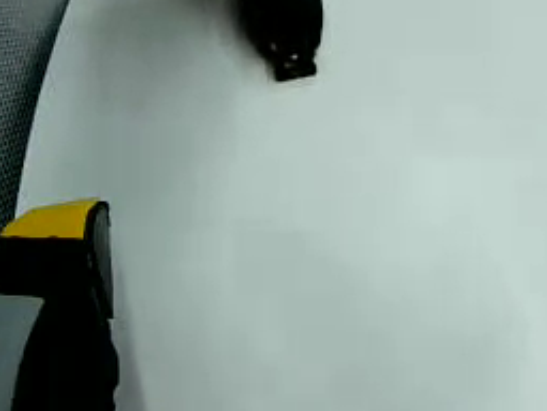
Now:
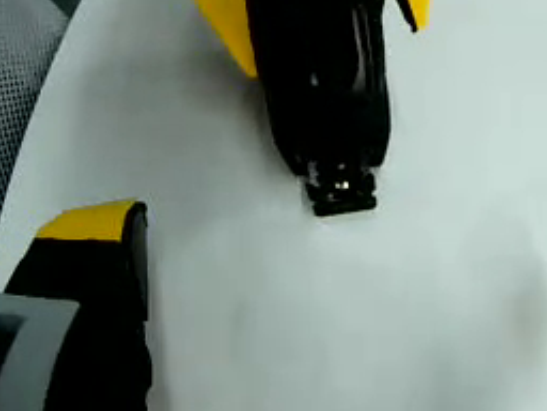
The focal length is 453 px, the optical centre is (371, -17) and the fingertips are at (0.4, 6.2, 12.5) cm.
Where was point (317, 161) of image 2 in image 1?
[276, 42]
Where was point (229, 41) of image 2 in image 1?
out of view
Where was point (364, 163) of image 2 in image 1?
[306, 41]
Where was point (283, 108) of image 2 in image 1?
[250, 5]
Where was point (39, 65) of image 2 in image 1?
[52, 16]
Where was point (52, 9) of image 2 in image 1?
out of view
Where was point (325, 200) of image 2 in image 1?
[283, 67]
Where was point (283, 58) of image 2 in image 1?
out of view
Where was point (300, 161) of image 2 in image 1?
[263, 43]
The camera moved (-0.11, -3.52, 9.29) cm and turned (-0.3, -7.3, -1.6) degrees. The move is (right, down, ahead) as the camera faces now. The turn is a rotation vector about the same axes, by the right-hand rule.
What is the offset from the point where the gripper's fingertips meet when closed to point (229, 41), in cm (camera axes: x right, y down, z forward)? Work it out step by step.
Same point in image 1: out of view, so can't triangulate
Estimated depth ≈ 15.8 cm
Right of the camera ≈ -5.2 cm
Down from the camera ≈ 2.1 cm
From the fingertips = (right, down, depth) − fingertips = (-5.2, 2.1, 15.8) − (0.4, 6.2, 12.5) = (-5.6, -4.1, 3.3) cm
Between the fingers? no
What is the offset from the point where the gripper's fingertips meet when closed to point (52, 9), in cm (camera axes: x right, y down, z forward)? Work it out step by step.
Same point in image 1: out of view, so can't triangulate
Estimated depth ≈ 25.6 cm
Right of the camera ≈ -22.0 cm
Down from the camera ≈ 1.8 cm
From the fingertips = (right, down, depth) − fingertips = (-22.0, 1.8, 25.6) − (0.4, 6.2, 12.5) = (-22.4, -4.4, 13.1) cm
Between the fingers? no
